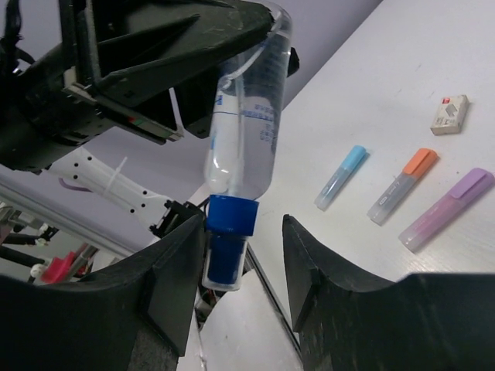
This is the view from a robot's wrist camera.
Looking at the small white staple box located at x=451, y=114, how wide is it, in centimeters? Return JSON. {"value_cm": 3.3}
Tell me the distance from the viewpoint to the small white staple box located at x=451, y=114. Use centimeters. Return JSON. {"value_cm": 39.3}
